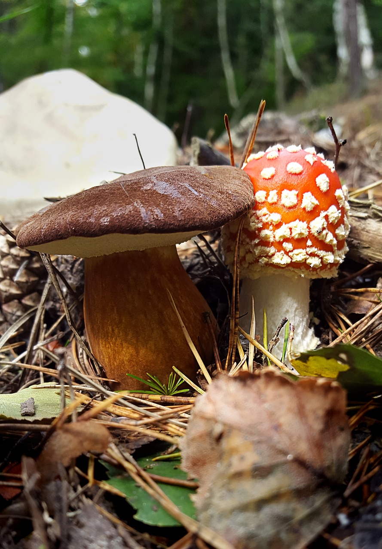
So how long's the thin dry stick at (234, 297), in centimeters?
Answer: 6.5
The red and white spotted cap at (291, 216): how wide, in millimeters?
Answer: 50
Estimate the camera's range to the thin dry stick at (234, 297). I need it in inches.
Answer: 7.7
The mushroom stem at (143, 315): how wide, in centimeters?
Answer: 4.8
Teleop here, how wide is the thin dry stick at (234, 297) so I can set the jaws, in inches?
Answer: 0.1
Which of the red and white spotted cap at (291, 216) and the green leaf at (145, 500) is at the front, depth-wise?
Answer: green leaf
